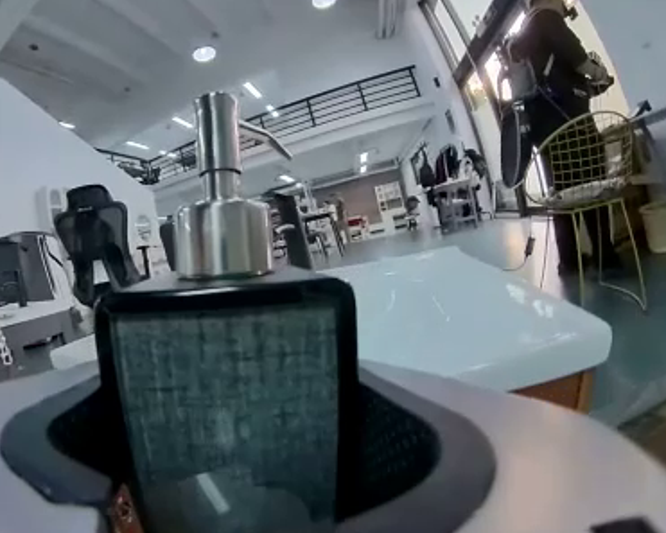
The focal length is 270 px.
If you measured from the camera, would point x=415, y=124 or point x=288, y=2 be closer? point x=288, y=2
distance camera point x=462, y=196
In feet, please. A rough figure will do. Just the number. 14
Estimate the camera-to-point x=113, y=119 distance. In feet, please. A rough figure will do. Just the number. 18
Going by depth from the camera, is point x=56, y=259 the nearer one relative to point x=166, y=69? yes
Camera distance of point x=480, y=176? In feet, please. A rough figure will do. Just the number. 14
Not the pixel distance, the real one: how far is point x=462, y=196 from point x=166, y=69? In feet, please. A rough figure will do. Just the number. 24
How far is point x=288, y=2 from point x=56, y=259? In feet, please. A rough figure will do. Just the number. 21
